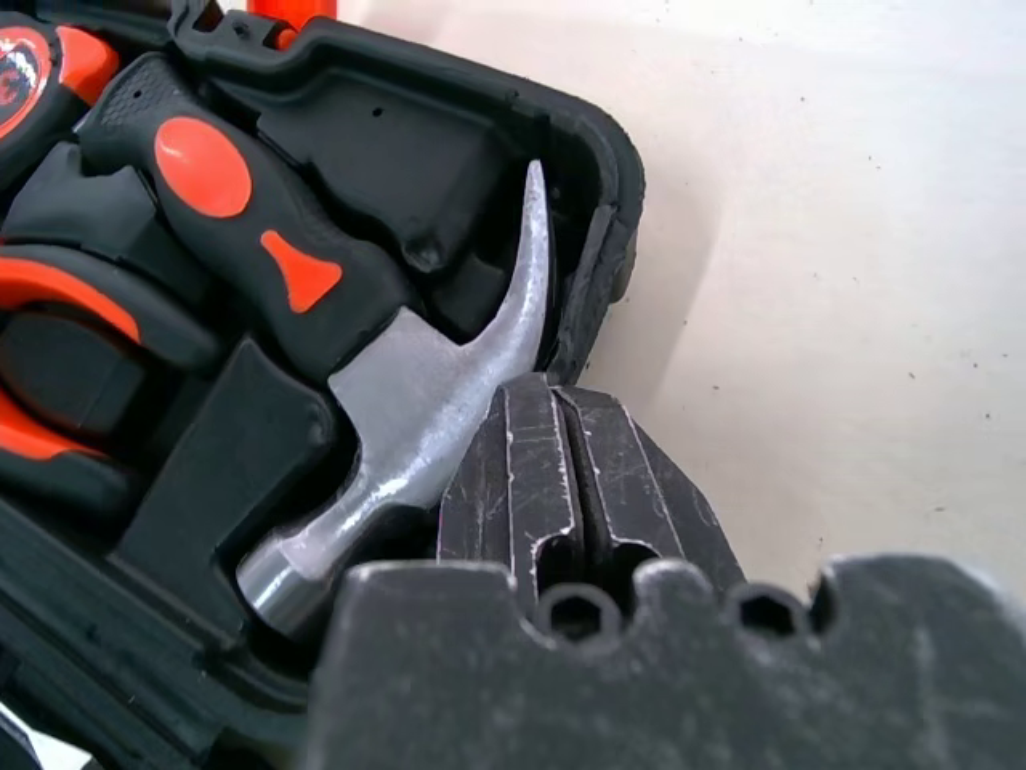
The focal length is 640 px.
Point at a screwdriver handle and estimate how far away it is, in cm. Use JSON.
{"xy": [326, 289], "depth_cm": 13.3}
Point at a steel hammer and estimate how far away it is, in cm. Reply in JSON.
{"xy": [414, 393], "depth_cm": 12.2}
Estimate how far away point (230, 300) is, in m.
0.146
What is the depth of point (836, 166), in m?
0.148
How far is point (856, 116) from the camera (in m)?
0.151
